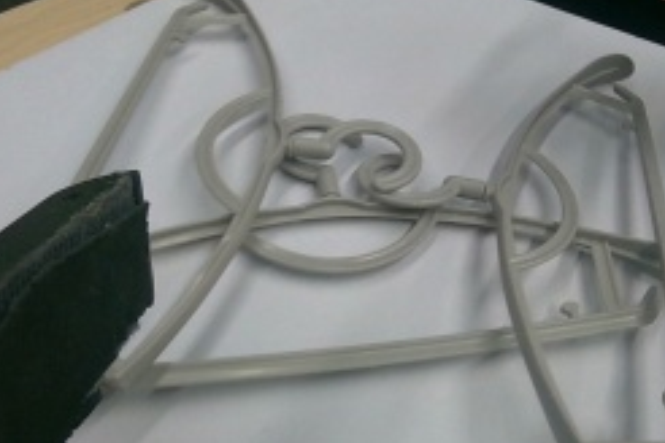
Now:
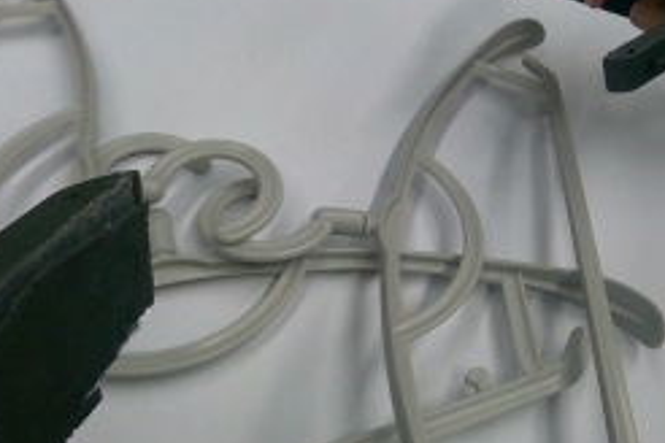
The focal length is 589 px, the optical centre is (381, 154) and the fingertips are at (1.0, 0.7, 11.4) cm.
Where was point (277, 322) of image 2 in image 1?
[414, 254]
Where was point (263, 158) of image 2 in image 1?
[407, 136]
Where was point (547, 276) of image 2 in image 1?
[630, 247]
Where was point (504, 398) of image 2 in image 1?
[592, 324]
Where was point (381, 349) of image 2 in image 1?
[498, 277]
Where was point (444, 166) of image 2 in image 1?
[547, 158]
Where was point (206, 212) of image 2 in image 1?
[363, 170]
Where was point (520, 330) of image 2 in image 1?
[605, 281]
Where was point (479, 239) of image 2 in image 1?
[575, 211]
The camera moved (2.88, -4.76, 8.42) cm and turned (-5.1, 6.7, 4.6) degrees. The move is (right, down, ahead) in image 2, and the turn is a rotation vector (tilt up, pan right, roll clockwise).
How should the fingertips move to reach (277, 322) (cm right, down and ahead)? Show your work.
Match in image 1: (414, 254)
Lens distortion: small
Without the rotation = (414, 254) rotated by (5.1, -6.7, -4.6) degrees = (351, 201)
Shift in y = 201 - 322 = -121 px
Pixels from centre = 201 - 154 = 47 px
Depth = (focal length · move down - pixels from centre · move ahead) / shift = (589 · (-4.76) - 47 · 8.42) / (-121) = (-2803.64 - 395.74) / (-121) = -3199.38 / (-121) = 26.4 cm
Right of the camera = (x - centre x) · depth / focal length = (277 - 381) · 26.4 / 589 = -4.7 cm
Down from the camera = (y - centre y) · depth / focal length = (322 - 154) · 26.4 / 589 = 7.5 cm
Offset = (right, down, depth) - fingertips = (-4.7, 7.5, 26.4) - (1.0, 0.7, 11.4) = (-5.7, 6.8, 15.0) cm
Between the fingers? no
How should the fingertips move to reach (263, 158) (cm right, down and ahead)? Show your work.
Match in image 1: (407, 136)
Lens distortion: small
Without the rotation = (407, 136) rotated by (5.1, -6.7, -4.6) degrees = (334, 84)
Shift in y = 84 - 158 = -74 px
Pixels from centre = 84 - 154 = -70 px
Depth = (focal length · move down - pixels from centre · move ahead) / shift = (589 · (-4.76) - (-70) · 8.42) / (-74) = (-2803.64 - (-589.4)) / (-74) = -2214.24 / (-74) = 29.9 cm
Right of the camera = (x - centre x) · depth / focal length = (263 - 381) · 29.9 / 589 = -6.0 cm
Down from the camera = (y - centre y) · depth / focal length = (158 - 154) · 29.9 / 589 = 0.2 cm
Offset = (right, down, depth) - fingertips = (-6.0, 0.2, 29.9) - (1.0, 0.7, 11.4) = (-7.0, -0.5, 18.5) cm
Between the fingers? no
